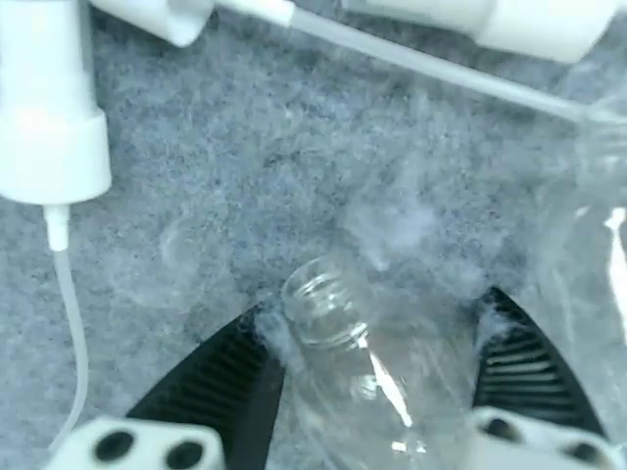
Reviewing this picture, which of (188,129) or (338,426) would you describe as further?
(338,426)

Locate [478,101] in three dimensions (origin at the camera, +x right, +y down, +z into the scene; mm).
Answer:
(35, -28, 93)

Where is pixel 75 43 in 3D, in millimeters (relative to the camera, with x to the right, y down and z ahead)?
(-45, -36, 84)

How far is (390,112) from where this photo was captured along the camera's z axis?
0.096 m

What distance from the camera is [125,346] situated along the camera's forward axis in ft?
0.437

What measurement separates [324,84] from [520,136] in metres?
0.043

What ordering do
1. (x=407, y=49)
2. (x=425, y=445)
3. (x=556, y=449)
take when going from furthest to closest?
1. (x=425, y=445)
2. (x=407, y=49)
3. (x=556, y=449)

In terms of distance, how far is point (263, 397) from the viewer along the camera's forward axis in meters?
0.101

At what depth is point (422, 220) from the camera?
106mm

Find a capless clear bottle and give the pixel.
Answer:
(378, 392)

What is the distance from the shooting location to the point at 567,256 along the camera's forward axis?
106 millimetres

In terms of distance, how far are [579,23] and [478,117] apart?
2.8cm

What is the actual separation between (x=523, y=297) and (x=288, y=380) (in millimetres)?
67

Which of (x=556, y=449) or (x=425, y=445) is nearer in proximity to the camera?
(x=556, y=449)

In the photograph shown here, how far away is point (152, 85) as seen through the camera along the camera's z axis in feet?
0.322

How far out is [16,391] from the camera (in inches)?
5.79

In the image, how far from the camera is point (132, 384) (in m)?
0.140

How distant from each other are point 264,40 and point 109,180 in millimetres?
45
